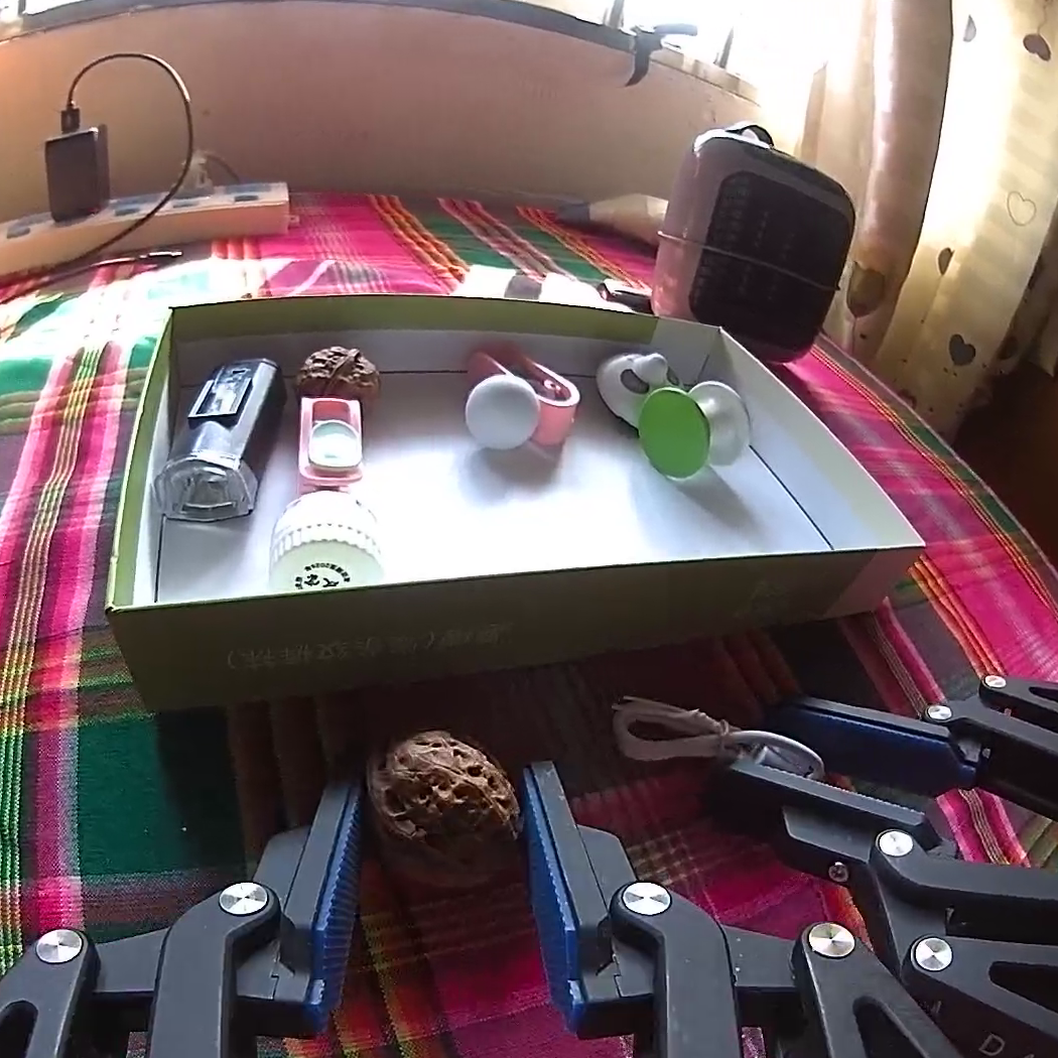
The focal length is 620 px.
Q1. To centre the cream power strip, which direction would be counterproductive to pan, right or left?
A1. right

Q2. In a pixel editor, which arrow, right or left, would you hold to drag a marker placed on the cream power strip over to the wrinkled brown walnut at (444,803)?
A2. right

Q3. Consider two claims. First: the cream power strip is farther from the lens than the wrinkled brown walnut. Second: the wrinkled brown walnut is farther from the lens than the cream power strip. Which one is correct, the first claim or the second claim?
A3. the first claim

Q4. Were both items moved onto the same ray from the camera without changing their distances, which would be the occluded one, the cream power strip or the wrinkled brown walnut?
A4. the cream power strip

